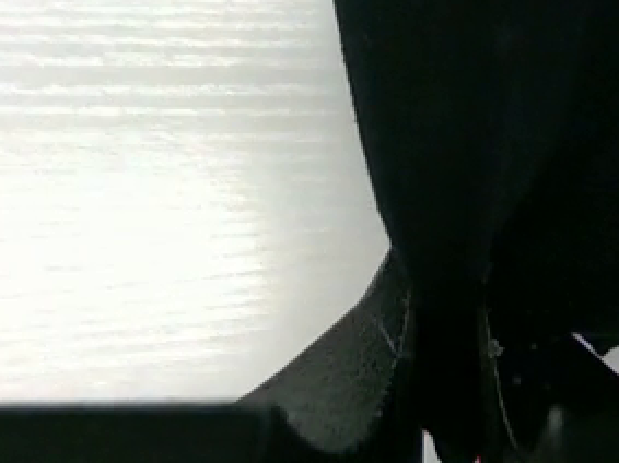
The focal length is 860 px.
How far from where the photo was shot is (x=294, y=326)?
0.199 meters

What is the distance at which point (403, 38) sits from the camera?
0.464ft

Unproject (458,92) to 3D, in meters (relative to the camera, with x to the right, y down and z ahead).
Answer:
(0.025, -0.023, 0.142)

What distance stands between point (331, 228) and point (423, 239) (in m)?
0.067

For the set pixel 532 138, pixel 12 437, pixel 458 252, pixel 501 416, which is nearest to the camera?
pixel 12 437

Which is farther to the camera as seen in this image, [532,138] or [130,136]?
[130,136]

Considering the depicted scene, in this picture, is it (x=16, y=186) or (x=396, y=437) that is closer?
(x=396, y=437)

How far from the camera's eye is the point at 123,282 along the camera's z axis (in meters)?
0.199

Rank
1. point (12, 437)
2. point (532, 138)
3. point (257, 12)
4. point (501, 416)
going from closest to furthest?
point (12, 437), point (501, 416), point (532, 138), point (257, 12)

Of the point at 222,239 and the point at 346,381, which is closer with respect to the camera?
the point at 346,381

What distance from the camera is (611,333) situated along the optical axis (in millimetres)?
179

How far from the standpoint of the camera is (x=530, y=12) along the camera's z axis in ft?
0.486

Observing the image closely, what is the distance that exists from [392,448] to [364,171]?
11.2 cm

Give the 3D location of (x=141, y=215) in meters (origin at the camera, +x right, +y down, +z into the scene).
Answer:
(-0.036, -0.004, 0.196)

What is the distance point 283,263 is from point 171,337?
0.097 ft

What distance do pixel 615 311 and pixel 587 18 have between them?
0.204 ft

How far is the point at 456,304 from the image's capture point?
0.398 ft

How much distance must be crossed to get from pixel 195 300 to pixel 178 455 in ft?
0.536

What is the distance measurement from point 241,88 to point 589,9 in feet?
0.254

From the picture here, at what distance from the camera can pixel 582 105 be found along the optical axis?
6.31 inches

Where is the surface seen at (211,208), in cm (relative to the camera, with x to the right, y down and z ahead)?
(-2.1, -0.5, 19.6)

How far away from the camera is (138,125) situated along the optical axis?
19.3 cm

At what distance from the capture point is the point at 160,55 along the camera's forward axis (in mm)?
190
